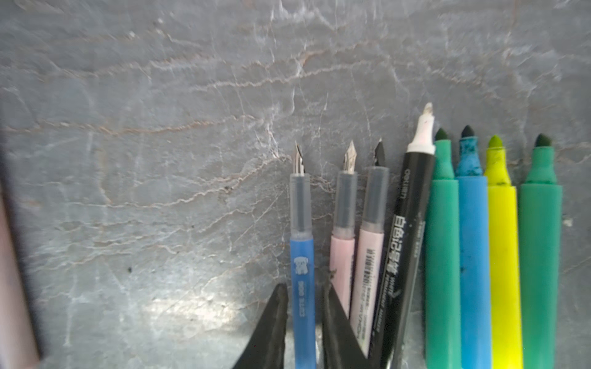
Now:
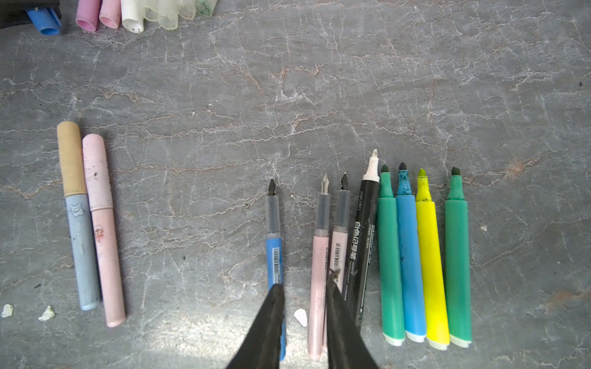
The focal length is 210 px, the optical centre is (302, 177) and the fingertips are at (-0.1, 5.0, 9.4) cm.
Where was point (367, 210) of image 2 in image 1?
[415, 199]
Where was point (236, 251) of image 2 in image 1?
[211, 259]
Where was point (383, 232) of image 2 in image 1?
[436, 231]
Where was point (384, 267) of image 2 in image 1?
[435, 281]
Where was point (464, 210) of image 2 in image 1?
[556, 198]
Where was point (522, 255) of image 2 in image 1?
out of view
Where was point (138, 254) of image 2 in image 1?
[53, 264]
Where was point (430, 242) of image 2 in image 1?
[506, 246]
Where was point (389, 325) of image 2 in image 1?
[440, 362]
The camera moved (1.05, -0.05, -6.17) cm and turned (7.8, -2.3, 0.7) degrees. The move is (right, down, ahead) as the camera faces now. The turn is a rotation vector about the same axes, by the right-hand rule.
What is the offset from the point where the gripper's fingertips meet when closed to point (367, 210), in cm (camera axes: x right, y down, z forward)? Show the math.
In image 1: (415, 199)
Lens distortion: small
With the camera's turn undone = (415, 199) rotated by (-7.8, 2.3, -0.7) degrees = (429, 228)
Disparity in x = 429 - 367 = 62 px
Pixels from centre = 429 - 302 = 127 px
Depth = (focal length · move right - pixels from centre · move ahead) / disparity = (210 · 1.05 - 127 · (-6.17)) / 62 = (220.5 - (-783.59)) / 62 = 1004.09 / 62 = 16.2 cm
Right of the camera ≈ 4.9 cm
Down from the camera ≈ 2.4 cm
Offset = (right, down, depth) - fingertips = (4.9, 2.4, 16.2) - (-0.1, 5.0, 9.4) = (5.0, -2.6, 6.8) cm
Would closing now pinch that exact spot? no
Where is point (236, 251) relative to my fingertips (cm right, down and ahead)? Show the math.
In image 1: (211, 259)
Lens distortion: small
With the camera's turn undone = (211, 259) rotated by (-7.8, 2.3, -0.7) degrees = (216, 293)
Disparity in y = 293 - 251 = 42 px
Pixels from centre = 293 - 177 = 116 px
Depth = (focal length · move down - pixels from centre · move ahead) / disparity = (210 · (-0.05) - 116 · (-6.17)) / 42 = (-10.5 - (-715.72)) / 42 = 705.22 / 42 = 16.8 cm
Right of the camera ≈ -5.4 cm
Down from the camera ≈ 5.6 cm
Offset = (right, down, depth) - fingertips = (-5.4, 5.6, 16.8) - (-0.1, 5.0, 9.4) = (-5.3, 0.6, 7.4) cm
Would closing now pinch that exact spot? no
